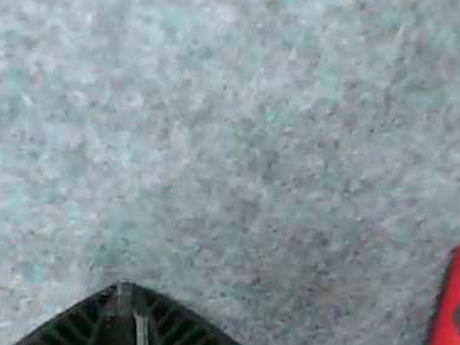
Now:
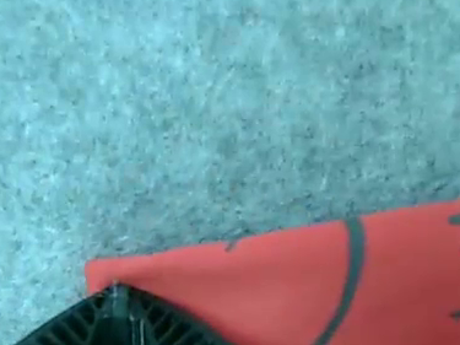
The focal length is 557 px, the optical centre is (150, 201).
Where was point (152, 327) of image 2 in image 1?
on the gripper
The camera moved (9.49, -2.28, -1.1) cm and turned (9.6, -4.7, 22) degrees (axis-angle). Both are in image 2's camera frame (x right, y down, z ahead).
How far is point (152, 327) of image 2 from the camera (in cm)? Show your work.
Same point in image 1: it moves with the camera, so can't triangulate
Estimated depth ≈ 10.9 cm
